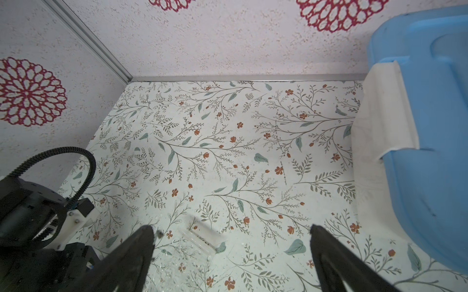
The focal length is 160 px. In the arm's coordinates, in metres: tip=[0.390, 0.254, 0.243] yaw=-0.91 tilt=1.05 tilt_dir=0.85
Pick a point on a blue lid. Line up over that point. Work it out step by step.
Blue lid: pixel (423, 39)
Where the gripper would land: (271, 244)
Offset right in the image ≈ 0.195 m
Offset up in the image ≈ 0.164 m
Image right, in the arm's axes = (cos(yaw), sin(yaw)) = (cos(-0.91), sin(-0.91)) = (0.614, -0.790)
Image up, in the arm's axes = (-sin(yaw), cos(yaw)) = (0.790, 0.614)
Move = offset right × image right + offset up × image up = 0.195 × (0.614, -0.790) + 0.164 × (0.790, 0.614) = (0.249, -0.053) m
New position = tip + move = (0.390, 0.254) + (0.249, -0.053) = (0.639, 0.201) m
Distance to move = √(0.249² + (-0.053)²) = 0.255 m
Lined up to begin with (within 0.02 m)? 0.255 ≥ 0.02, so no
